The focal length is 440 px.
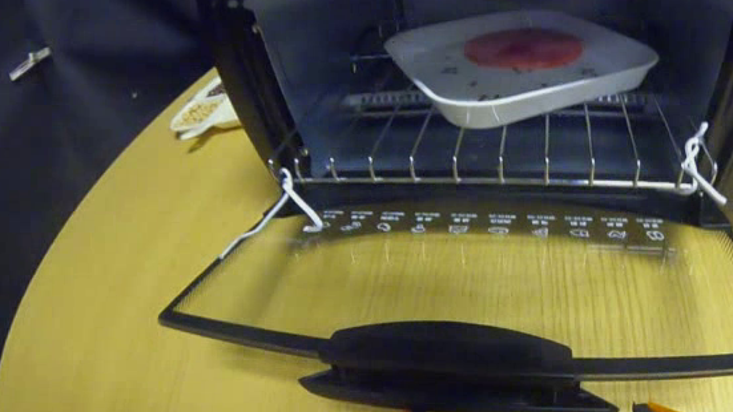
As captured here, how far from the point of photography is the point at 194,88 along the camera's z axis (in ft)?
2.151

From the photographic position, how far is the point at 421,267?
255 millimetres

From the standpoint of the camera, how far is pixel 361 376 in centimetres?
16.6

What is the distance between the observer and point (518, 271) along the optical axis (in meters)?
0.231

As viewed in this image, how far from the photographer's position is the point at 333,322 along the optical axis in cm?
24.5

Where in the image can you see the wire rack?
(479, 149)

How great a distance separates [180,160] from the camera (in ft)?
1.550

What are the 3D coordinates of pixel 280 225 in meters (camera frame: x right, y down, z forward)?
(-0.066, 0.015, 0.324)

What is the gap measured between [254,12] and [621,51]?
229mm

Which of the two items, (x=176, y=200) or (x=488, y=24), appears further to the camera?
(x=176, y=200)

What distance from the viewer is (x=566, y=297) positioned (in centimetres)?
20.9

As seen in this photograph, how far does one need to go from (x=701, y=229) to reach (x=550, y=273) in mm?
105

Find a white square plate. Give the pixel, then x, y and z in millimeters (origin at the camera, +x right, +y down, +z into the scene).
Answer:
[534,93], at (88, -73, 221)

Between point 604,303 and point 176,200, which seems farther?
point 176,200

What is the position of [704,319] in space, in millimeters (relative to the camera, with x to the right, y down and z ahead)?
(171, 68, 168)

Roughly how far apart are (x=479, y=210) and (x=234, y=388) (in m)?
0.200

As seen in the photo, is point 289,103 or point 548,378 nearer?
point 548,378

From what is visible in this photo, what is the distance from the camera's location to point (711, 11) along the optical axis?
15.6cm
